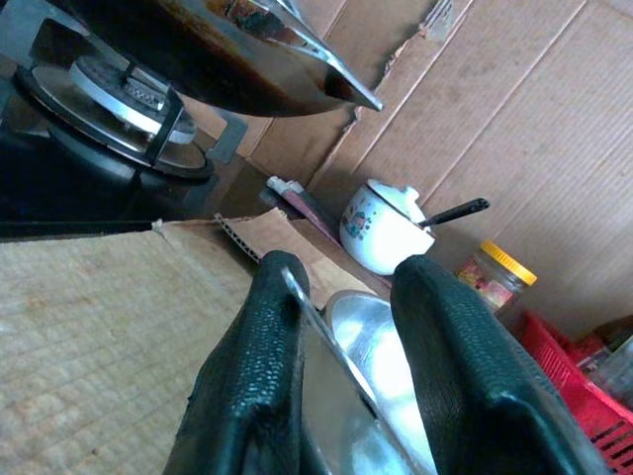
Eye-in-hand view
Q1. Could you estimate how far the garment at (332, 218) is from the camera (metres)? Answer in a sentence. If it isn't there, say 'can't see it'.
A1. can't see it

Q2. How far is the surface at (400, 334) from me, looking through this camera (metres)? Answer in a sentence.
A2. From the lens, the surface at (400, 334) is about 0.098 m away.

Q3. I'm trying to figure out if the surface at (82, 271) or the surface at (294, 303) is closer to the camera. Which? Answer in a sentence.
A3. Comparing how far the surface at (82, 271) and the surface at (294, 303) are from the camera, the nearer is the surface at (294, 303).

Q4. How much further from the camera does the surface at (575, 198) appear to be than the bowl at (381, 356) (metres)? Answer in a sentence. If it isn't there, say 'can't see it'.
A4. Taking the bowl at (381, 356) as the reference, the surface at (575, 198) is farther away by 0.330 m.

